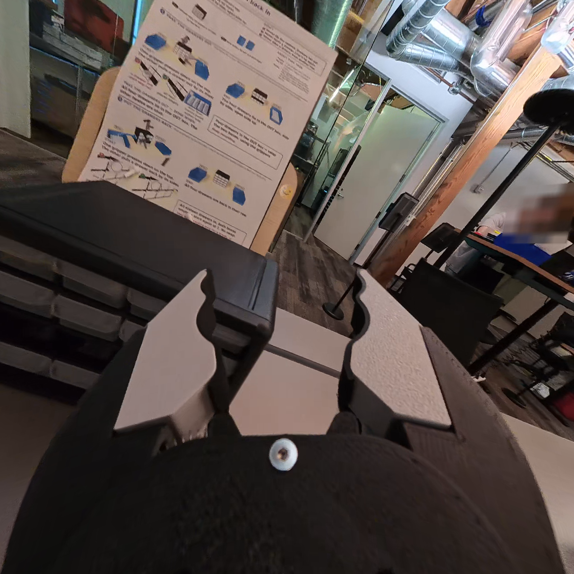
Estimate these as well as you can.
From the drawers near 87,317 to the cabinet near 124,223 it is 0.10 m.
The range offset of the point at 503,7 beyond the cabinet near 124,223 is 1.82 m.
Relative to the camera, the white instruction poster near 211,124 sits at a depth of 0.39 m.
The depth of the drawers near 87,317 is 0.22 m.
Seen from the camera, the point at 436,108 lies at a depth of 3.26 m.
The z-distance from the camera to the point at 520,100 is 2.16 m.
